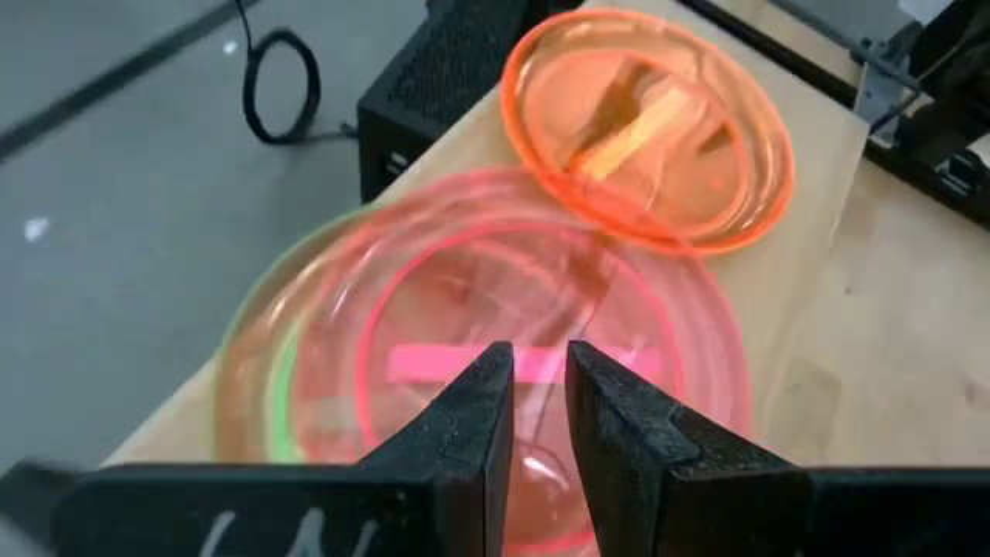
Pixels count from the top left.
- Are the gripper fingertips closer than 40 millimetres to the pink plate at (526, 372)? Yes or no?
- No.
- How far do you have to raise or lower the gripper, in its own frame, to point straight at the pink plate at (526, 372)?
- 41 millimetres down.
